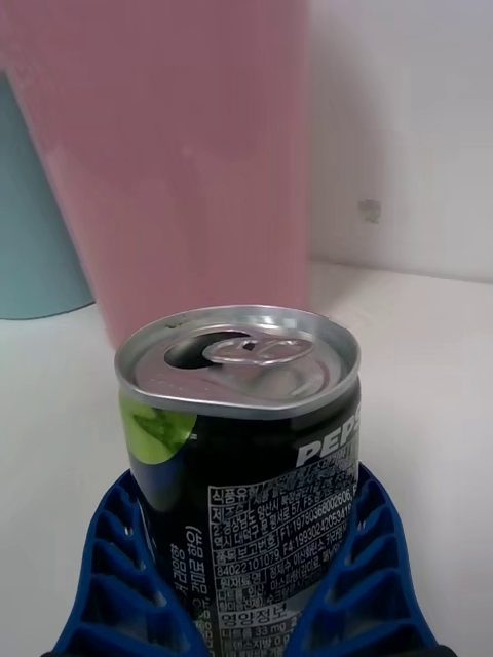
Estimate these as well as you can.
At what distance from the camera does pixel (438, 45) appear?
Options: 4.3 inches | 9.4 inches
9.4 inches
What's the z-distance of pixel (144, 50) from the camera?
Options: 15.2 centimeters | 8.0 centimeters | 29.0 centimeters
15.2 centimeters
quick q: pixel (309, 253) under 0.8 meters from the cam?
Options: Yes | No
Yes
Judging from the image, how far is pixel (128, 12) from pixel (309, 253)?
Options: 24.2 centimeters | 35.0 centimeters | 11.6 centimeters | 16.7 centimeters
24.2 centimeters
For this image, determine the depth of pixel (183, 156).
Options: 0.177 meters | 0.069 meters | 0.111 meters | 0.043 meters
0.177 meters
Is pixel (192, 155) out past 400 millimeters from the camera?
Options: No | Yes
No
